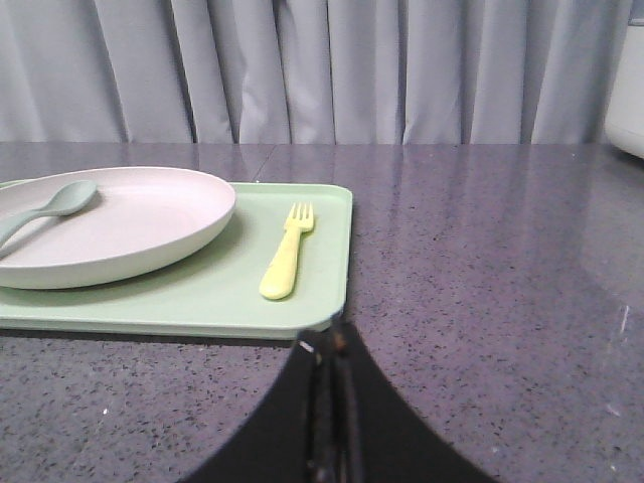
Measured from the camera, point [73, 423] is 0.230 m away.
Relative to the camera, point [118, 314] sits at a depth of 0.311 m.
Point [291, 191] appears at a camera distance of 0.515 m.
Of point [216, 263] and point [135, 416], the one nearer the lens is point [135, 416].
